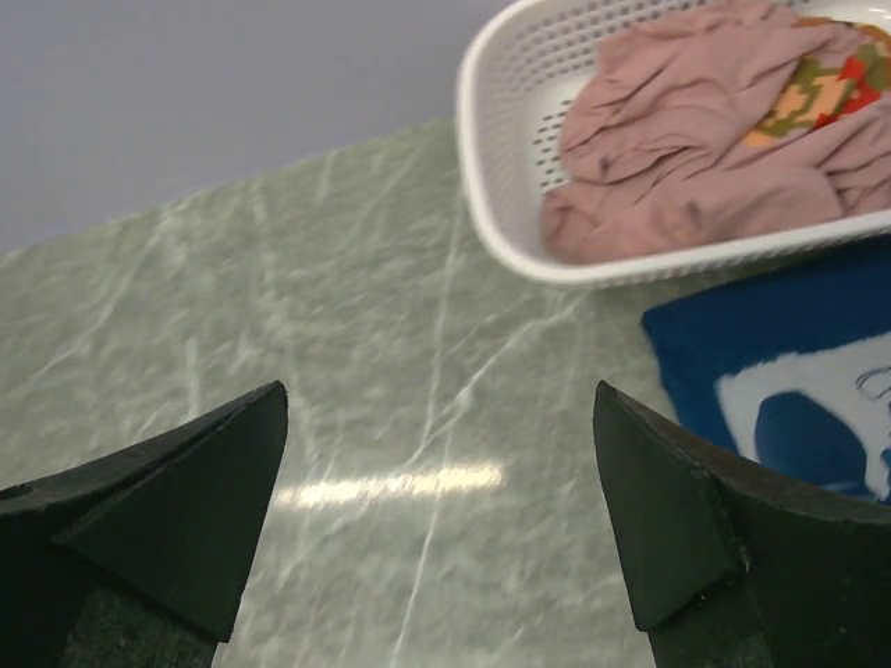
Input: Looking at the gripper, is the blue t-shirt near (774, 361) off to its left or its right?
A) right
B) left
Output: A) right
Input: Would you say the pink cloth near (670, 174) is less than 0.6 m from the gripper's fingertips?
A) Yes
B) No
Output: A) Yes
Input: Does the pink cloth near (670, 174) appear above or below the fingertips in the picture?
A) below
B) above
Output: B) above
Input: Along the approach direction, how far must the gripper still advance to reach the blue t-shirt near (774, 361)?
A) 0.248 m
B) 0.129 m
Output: B) 0.129 m
